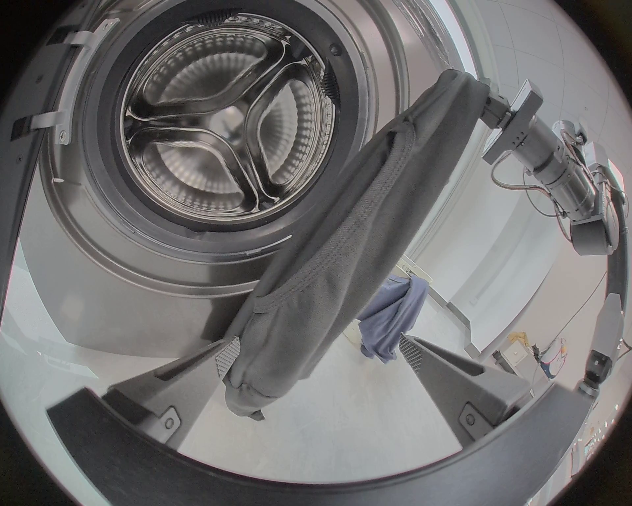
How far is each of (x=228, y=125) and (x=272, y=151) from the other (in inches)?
5.34

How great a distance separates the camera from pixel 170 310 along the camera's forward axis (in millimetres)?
206

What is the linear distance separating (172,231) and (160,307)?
12.9 cm

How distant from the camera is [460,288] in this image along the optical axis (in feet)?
5.999

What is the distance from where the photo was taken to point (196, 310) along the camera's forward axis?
0.758 feet

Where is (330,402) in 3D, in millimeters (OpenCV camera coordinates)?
(42, 416, 382)

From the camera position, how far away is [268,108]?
338 millimetres

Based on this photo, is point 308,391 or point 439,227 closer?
point 308,391

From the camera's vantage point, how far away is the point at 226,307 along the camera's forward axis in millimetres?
259

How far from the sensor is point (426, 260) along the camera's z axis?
194.9 cm

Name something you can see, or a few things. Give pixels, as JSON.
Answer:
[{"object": "cloth", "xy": [341, 249]}]

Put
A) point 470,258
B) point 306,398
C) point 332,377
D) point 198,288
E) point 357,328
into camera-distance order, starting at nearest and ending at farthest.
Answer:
1. point 198,288
2. point 306,398
3. point 332,377
4. point 357,328
5. point 470,258

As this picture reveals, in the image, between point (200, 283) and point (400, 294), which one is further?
point (400, 294)

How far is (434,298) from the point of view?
191.3 centimetres

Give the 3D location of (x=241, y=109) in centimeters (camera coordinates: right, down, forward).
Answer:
(-17.3, -33.7, 30.8)

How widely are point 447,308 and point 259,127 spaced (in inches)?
106.84

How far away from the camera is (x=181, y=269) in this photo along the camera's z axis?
189 mm

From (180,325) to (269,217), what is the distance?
243mm
